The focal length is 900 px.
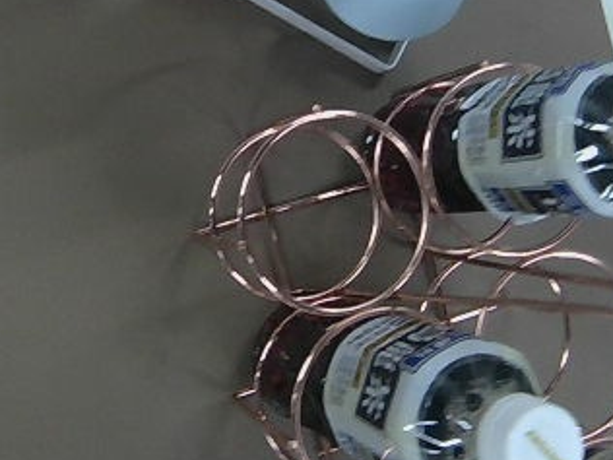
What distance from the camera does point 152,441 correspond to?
1.571ft

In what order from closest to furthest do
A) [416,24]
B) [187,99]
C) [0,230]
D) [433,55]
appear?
[416,24], [0,230], [187,99], [433,55]

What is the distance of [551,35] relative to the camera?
1.811 feet

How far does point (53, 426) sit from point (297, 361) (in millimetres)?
133

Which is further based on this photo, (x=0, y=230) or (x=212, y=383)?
(x=212, y=383)

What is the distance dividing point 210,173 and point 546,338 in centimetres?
22.1

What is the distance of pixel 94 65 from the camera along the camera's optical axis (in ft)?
1.538

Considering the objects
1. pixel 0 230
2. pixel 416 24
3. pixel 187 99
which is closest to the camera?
pixel 416 24

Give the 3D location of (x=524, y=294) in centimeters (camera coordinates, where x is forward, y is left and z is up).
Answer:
(54.5, -12.7, -3.7)

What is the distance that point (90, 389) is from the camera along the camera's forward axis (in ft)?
1.538

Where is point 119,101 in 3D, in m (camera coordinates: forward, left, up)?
(0.473, 0.100, 0.068)

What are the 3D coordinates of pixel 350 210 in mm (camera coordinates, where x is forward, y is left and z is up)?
(514, -24, 11)

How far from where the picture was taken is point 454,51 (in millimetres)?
533

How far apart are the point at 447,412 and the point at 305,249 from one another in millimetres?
191

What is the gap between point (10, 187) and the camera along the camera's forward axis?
45.6 centimetres

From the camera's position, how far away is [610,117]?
347mm

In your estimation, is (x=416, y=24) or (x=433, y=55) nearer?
(x=416, y=24)

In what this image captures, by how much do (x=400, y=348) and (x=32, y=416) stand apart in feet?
0.685

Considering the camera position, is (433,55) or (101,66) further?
(433,55)

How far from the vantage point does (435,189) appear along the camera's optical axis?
43.8cm

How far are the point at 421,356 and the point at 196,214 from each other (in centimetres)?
18.5

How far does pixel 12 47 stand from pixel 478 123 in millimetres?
240

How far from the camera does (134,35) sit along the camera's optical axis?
47.5 centimetres
